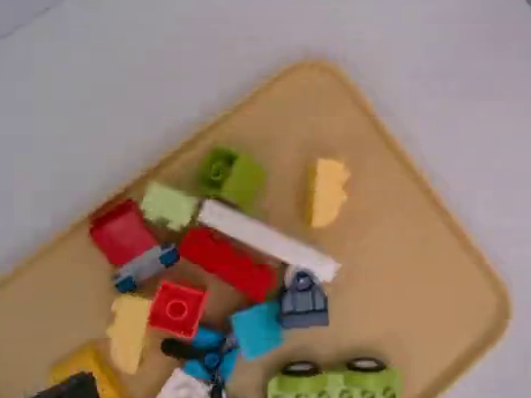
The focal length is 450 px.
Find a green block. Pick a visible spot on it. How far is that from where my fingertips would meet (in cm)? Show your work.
Where the fingertips would meet: at (321, 395), depth ≈ 9.5 cm
Green block: at (231, 178), depth ≈ 30.2 cm
Ahead = object depth - fingertip depth = 30.2 - 9.5 = 20.7 cm
Right of the fingertips ≈ -5.9 cm
Down from the fingertips ≈ -7.0 cm
Total distance = sqrt(ahead^2 + right^2 + down^2) = sqrt(20.7^2 + (-5.9)^2 + (-7.0)^2) = 22.6 cm
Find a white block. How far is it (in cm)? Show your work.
Location: (252, 232)
Edge pixels: (201, 208), (335, 273)
Size in the image = sqrt((335 - 201)^2 + (273 - 208)^2) = 149 px
True size ≈ 9.8 cm
Depth = focal length * true size / size in the image = 450 * 9.8 / 149 = 29.6 cm
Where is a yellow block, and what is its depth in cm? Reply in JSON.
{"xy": [84, 360], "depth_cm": 30.0}
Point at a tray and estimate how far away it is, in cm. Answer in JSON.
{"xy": [418, 301], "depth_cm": 35.3}
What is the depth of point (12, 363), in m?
0.304
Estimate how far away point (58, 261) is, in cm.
31.1
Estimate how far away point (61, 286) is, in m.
0.311
